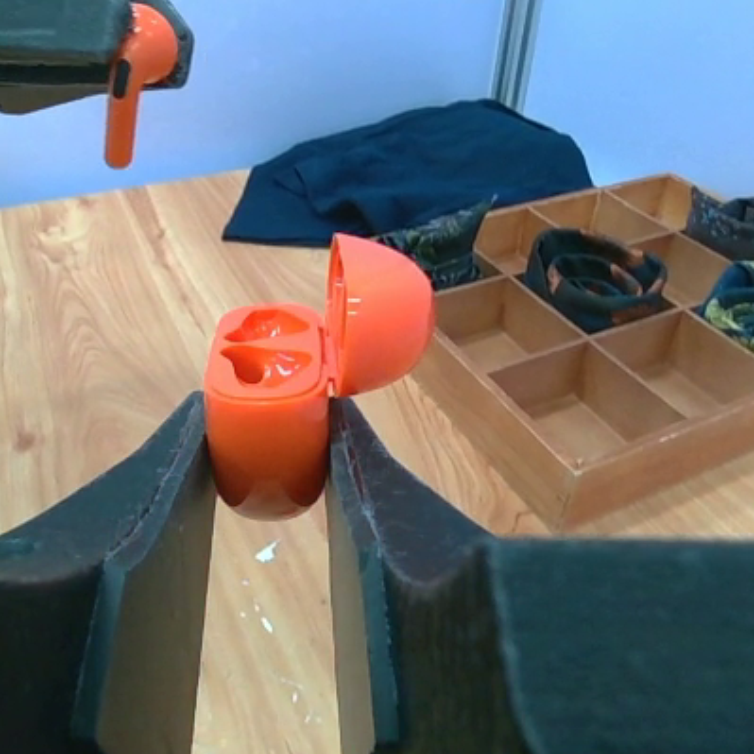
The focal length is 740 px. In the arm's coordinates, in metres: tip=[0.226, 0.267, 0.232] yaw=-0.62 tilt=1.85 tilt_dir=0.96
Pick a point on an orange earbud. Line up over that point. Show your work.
Orange earbud: pixel (148, 55)
Spot straight below the gripper: (272, 412)
Offset right in the picture ≈ -0.026 m
Offset up in the picture ≈ 0.035 m
Picture right, in the arm's axes = (cos(yaw), sin(yaw)) = (cos(-0.62), sin(-0.62)) = (0.814, -0.581)
Picture up, in the arm's axes = (-sin(yaw), cos(yaw)) = (0.581, 0.814)
Move = offset right × picture right + offset up × picture up = -0.026 × (0.814, -0.581) + 0.035 × (0.581, 0.814) = (-0.001, 0.044) m
New position = tip + move = (0.226, 0.267) + (-0.001, 0.044) = (0.225, 0.311) m
Distance to move = √((-0.001)² + 0.044²) = 0.044 m
Lined up before moving (within 0.02 m)? 0.044 ≥ 0.02, so no
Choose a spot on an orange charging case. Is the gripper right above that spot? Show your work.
Orange charging case: pixel (278, 363)
Spot straight below the gripper: (272, 412)
Offset right in the picture ≈ 0.001 m
Offset up in the picture ≈ -0.014 m, ignoring height (the point only appears above the landing spot because of the viewpoint)
Picture right, in the arm's axes = (cos(yaw), sin(yaw)) = (cos(-0.62), sin(-0.62)) = (0.814, -0.581)
Picture up, in the arm's axes = (-sin(yaw), cos(yaw)) = (0.581, 0.814)
Move = offset right × picture right + offset up × picture up = 0.001 × (0.814, -0.581) + (-0.014) × (0.581, 0.814) = (-0.007, -0.012) m
New position = tip + move = (0.226, 0.267) + (-0.007, -0.012) = (0.219, 0.255) m
Distance to move = √((-0.007)² + (-0.012)²) = 0.014 m
Lined up (within 0.02 m)? 0.014 < 0.02, so yes
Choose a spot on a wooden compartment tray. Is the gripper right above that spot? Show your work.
Wooden compartment tray: pixel (588, 420)
Spot straight below the gripper: (272, 412)
Offset right in the picture ≈ 0.196 m
Offset up in the picture ≈ 0.243 m
Picture right, in the arm's axes = (cos(yaw), sin(yaw)) = (cos(-0.62), sin(-0.62)) = (0.814, -0.581)
Picture up, in the arm's axes = (-sin(yaw), cos(yaw)) = (0.581, 0.814)
Move = offset right × picture right + offset up × picture up = 0.196 × (0.814, -0.581) + 0.243 × (0.581, 0.814) = (0.301, 0.084) m
New position = tip + move = (0.226, 0.267) + (0.301, 0.084) = (0.527, 0.351) m
Distance to move = √(0.301² + 0.084²) = 0.313 m
Lined up (within 0.02 m)? 0.313 ≥ 0.02, so no
